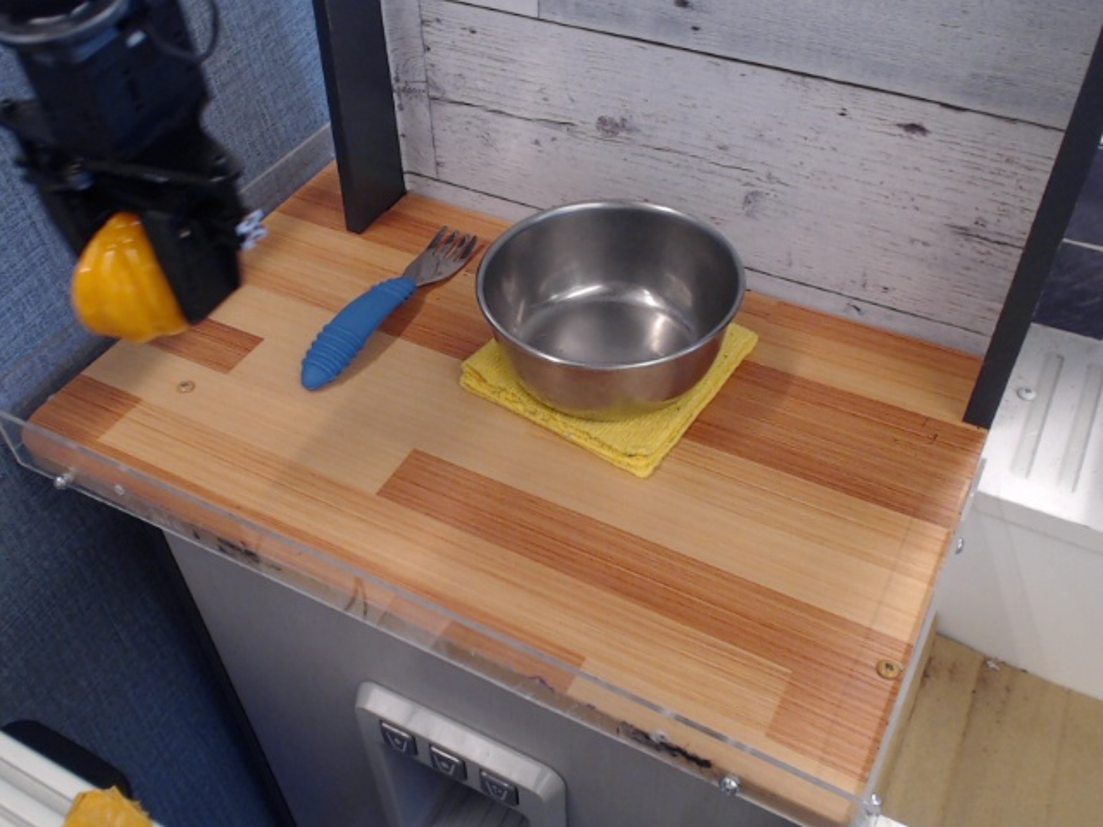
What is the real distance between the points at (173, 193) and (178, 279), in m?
0.031
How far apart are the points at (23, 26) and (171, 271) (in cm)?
8.5
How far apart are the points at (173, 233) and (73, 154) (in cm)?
4.0
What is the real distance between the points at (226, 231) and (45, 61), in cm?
7.0
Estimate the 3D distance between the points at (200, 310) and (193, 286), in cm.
1.2
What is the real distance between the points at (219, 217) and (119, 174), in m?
0.049
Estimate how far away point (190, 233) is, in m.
0.342
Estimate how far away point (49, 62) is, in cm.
31.0
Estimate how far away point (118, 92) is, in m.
0.321
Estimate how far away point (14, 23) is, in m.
0.299
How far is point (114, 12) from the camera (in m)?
0.305
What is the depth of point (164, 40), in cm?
33.1
